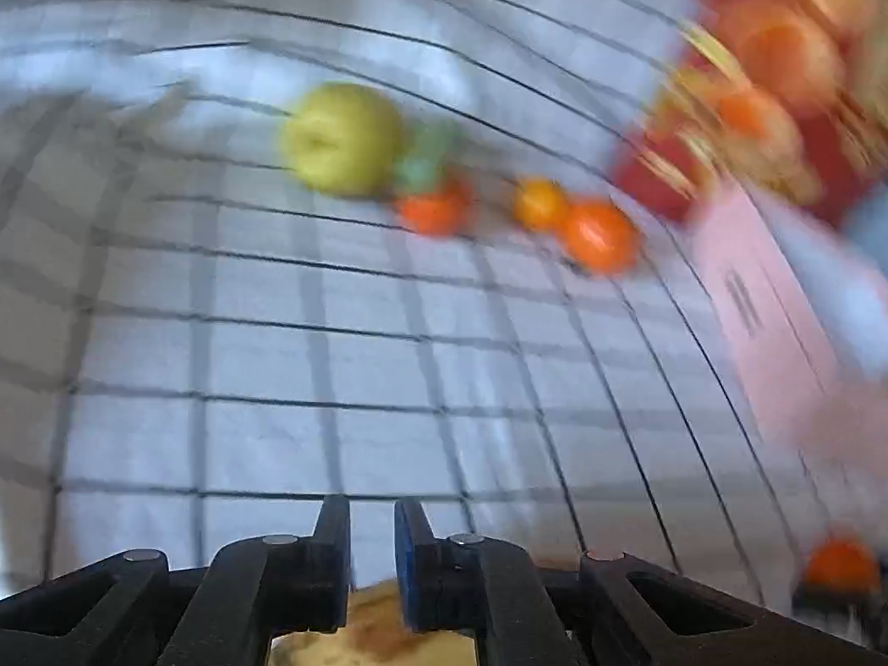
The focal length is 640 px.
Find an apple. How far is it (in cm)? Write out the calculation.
Pixel: (344, 133)
Edges: (287, 117), (396, 159)
Span in pixels = √((396 − 287)² + (159 − 117)²) = 117 px
Real span ≈ 5.7 cm
Depth = focal length × real span / span in pixels = 640 × 5.7 / 117 = 31.2 cm
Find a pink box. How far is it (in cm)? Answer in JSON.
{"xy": [841, 382], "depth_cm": 26.2}
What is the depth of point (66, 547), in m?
0.170
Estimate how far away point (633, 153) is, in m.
0.432
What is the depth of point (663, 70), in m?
0.440
